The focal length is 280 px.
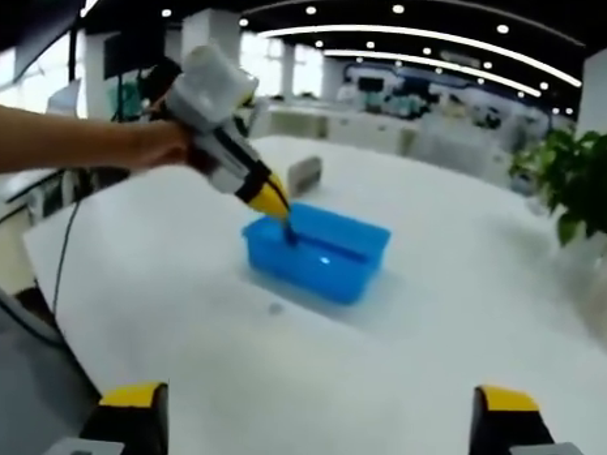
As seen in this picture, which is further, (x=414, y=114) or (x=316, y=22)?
(x=414, y=114)

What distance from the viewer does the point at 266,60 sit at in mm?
4120

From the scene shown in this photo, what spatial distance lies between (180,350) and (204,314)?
0.053 metres

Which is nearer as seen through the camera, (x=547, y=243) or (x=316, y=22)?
(x=547, y=243)

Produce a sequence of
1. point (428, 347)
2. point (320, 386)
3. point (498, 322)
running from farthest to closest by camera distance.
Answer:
point (498, 322)
point (428, 347)
point (320, 386)

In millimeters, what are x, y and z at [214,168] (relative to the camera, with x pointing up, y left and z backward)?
(58, 86, -256)

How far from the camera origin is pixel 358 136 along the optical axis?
2.522 meters

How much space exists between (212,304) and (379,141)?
8.093 feet

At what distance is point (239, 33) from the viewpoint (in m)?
2.964

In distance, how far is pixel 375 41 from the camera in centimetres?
415.5

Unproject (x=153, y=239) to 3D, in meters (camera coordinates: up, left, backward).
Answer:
(-0.015, 0.253, -0.418)

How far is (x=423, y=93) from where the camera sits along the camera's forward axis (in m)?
4.229

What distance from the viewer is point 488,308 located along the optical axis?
0.303m

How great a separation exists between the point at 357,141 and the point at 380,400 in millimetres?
2582

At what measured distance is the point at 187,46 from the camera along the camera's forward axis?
2.474 metres

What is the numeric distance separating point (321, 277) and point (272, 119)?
3223 mm

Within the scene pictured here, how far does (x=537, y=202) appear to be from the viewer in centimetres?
70.0

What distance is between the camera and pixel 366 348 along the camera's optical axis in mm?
254

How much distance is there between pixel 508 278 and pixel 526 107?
528.7cm

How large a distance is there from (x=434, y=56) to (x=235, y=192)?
5.368m

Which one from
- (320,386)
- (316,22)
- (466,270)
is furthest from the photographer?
(316,22)

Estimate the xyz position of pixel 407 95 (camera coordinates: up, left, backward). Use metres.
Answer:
(2.415, -1.828, -4.330)

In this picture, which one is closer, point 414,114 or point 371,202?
point 371,202
